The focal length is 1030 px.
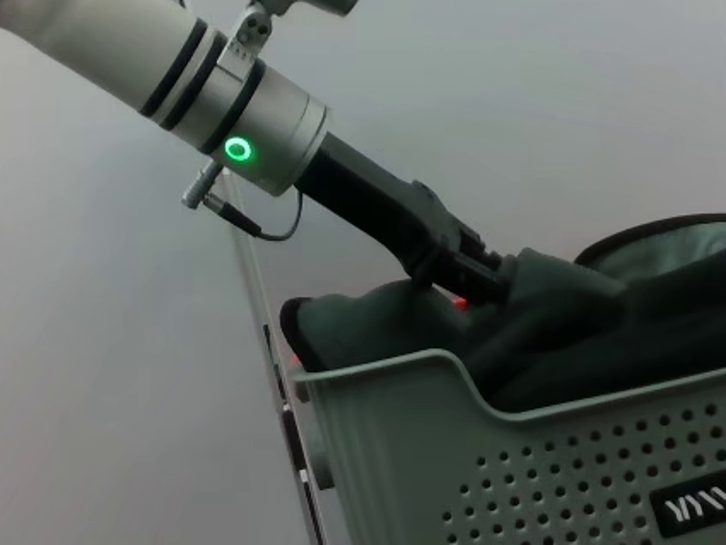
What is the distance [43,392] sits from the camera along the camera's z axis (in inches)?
27.72

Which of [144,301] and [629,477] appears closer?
[629,477]

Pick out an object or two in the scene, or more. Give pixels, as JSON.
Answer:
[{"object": "towel", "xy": [670, 272]}]

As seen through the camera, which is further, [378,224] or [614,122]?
[614,122]

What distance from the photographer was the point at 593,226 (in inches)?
29.83

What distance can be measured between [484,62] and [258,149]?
10.74 inches

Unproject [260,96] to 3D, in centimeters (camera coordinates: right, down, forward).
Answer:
(-5.1, -8.8, 51.9)

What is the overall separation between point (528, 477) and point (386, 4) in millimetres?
394

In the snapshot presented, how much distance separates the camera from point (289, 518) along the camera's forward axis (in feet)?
2.37

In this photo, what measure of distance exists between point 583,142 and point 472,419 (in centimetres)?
36.1

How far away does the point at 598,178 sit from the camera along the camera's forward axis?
2.487 feet

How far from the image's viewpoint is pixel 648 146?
0.77 meters

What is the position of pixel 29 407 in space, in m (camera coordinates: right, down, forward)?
(-0.218, 0.088, 0.704)

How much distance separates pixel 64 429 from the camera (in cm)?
70.7

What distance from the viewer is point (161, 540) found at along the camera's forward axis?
715 millimetres

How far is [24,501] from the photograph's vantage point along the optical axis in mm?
706

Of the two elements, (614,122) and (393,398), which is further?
(614,122)

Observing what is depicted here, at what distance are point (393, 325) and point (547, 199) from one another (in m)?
0.29
